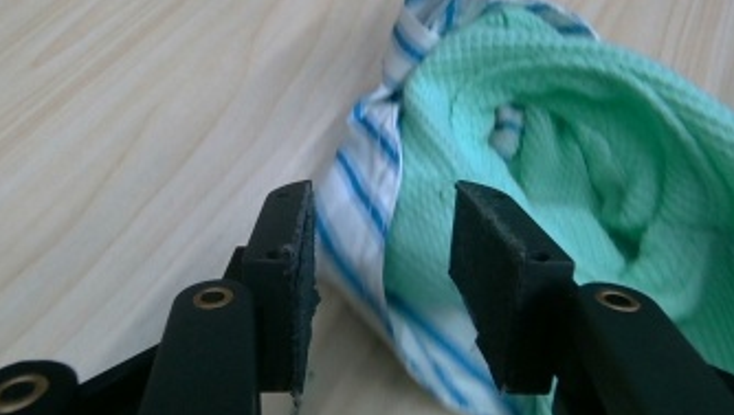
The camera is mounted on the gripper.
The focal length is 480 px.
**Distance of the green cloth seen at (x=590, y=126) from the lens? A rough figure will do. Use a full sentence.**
The camera's distance to the green cloth seen at (x=590, y=126) comes out to 0.16 metres.

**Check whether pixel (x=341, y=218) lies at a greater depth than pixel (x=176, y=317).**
Yes

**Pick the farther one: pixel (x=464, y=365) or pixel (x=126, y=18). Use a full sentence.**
Between pixel (x=464, y=365) and pixel (x=126, y=18), the greater distance from the camera belongs to pixel (x=126, y=18).

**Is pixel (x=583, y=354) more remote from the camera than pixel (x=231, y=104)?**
No

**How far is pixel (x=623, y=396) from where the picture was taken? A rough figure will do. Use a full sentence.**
Pixel (x=623, y=396) is at a depth of 0.06 metres.

